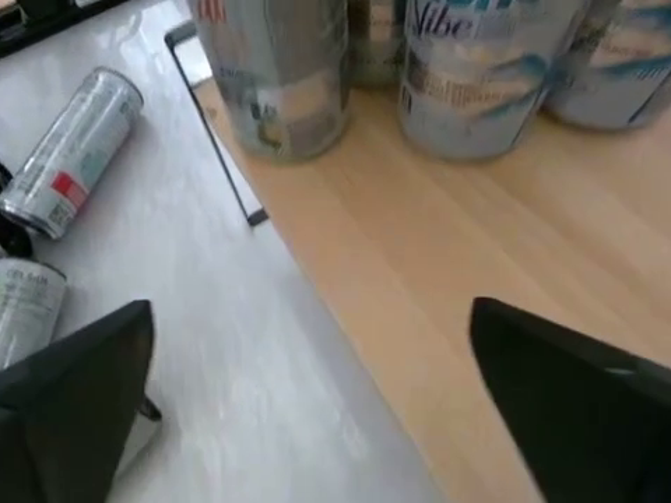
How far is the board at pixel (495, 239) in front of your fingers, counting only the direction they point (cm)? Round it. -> Approx. 7cm.
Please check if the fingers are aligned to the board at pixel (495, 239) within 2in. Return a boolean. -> False
